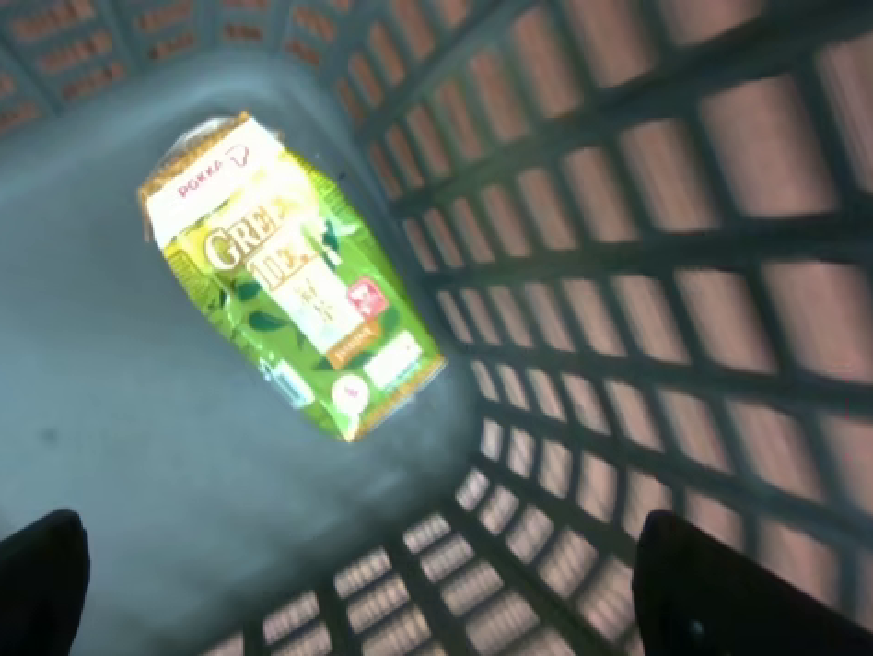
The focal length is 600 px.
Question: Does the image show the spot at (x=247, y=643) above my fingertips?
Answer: Nope.

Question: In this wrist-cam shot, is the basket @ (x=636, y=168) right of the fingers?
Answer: Yep.

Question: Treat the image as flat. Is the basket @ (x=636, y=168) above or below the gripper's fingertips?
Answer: Above.

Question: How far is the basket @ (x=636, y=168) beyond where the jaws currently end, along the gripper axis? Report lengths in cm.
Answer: About 7 centimeters.

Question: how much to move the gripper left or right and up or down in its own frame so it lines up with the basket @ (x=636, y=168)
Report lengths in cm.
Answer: Right by 7 centimeters, then up by 5 centimeters.

